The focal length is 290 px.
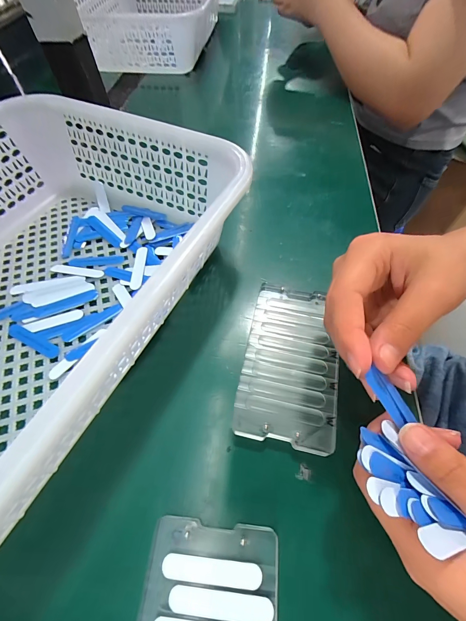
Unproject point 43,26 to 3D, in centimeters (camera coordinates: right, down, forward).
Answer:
(-20.9, -31.5, 32.0)

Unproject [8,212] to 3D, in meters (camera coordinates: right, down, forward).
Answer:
(-0.231, -0.100, 0.297)

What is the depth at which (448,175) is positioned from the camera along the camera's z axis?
3.102 ft

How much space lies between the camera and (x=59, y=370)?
0.709 feet

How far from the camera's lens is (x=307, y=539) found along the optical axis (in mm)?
161

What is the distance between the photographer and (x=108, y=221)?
0.29 metres

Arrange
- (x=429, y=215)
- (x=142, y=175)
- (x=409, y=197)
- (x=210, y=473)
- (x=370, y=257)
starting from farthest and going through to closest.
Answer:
(x=429, y=215), (x=409, y=197), (x=142, y=175), (x=210, y=473), (x=370, y=257)

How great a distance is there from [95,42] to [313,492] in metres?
0.70

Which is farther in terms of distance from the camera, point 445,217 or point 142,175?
point 445,217

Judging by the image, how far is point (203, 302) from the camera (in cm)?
25.3

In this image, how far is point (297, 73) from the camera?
1.699 ft

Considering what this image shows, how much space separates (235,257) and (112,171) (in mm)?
161

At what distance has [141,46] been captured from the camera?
476mm

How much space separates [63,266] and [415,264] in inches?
11.13

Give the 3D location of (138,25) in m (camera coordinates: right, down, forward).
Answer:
(-0.146, -0.441, 0.447)

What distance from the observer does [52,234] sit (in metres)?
0.29

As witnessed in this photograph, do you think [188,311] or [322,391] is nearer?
[322,391]

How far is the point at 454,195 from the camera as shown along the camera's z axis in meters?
0.98

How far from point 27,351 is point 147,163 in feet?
0.65

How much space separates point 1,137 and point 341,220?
346 millimetres

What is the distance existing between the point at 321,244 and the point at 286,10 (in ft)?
1.61

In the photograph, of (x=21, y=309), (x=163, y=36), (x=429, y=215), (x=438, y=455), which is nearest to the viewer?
(x=438, y=455)

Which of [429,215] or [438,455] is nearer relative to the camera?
[438,455]
